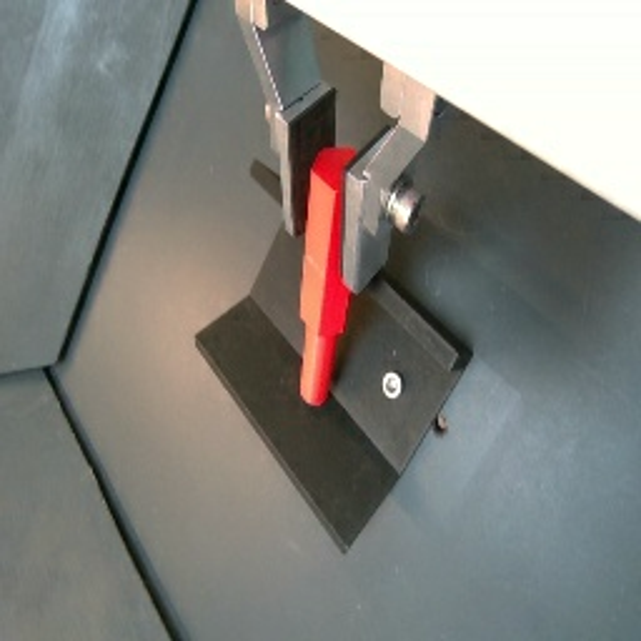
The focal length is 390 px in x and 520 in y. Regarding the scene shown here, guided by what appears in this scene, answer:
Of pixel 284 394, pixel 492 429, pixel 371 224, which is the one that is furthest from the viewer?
pixel 284 394

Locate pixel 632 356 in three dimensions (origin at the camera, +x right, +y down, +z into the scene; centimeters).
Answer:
(13.1, 1.1, 15.9)

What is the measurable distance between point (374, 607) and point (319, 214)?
0.519ft

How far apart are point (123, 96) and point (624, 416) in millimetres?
340

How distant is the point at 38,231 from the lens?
31.0 centimetres

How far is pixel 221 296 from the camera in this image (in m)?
0.264

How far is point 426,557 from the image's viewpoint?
19.4 cm

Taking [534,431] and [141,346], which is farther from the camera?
[141,346]

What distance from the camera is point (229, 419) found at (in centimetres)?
25.6

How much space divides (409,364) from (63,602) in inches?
10.50

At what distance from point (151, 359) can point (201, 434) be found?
0.065m

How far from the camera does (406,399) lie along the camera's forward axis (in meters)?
0.195

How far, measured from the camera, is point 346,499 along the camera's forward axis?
7.30 inches

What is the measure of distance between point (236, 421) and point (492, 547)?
155mm

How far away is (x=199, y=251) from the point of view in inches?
10.86

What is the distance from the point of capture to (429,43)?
66 millimetres

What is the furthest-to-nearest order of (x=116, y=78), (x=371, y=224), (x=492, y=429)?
1. (x=116, y=78)
2. (x=492, y=429)
3. (x=371, y=224)

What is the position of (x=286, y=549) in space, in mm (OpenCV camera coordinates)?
(-16, 103, 232)

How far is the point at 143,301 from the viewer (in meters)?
0.301

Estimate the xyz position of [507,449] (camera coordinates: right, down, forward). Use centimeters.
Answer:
(8.9, 4.5, 17.9)

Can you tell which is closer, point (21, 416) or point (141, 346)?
point (141, 346)

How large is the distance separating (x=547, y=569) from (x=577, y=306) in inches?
3.44

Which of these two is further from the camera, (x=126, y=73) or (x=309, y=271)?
(x=126, y=73)
